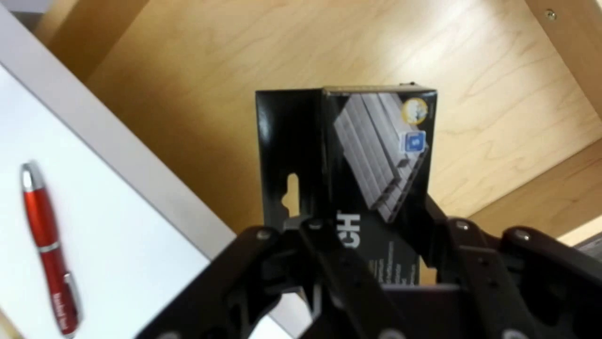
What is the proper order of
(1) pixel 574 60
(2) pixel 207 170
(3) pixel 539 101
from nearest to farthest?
(1) pixel 574 60 → (3) pixel 539 101 → (2) pixel 207 170

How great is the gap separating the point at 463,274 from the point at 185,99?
0.31 m

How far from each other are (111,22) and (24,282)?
0.691ft

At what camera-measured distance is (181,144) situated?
1.168 feet

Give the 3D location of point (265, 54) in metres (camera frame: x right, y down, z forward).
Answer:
(-0.034, -0.105, 0.312)

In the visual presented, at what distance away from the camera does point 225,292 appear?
0.09 meters

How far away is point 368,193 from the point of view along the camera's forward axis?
13.8 cm

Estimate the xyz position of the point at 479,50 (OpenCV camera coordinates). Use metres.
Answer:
(0.148, -0.102, 0.292)

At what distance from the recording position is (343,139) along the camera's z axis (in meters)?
0.13

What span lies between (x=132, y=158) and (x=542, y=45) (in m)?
0.33

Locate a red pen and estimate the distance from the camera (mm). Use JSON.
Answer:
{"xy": [49, 249], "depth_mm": 216}

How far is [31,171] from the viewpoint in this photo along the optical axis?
0.20 meters

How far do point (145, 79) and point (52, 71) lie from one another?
0.13 m

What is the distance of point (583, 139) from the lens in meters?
0.31

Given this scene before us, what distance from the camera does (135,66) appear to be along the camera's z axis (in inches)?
13.08

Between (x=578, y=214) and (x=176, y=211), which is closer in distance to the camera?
(x=176, y=211)

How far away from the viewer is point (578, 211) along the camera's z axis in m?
0.28

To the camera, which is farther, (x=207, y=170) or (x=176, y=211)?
(x=207, y=170)
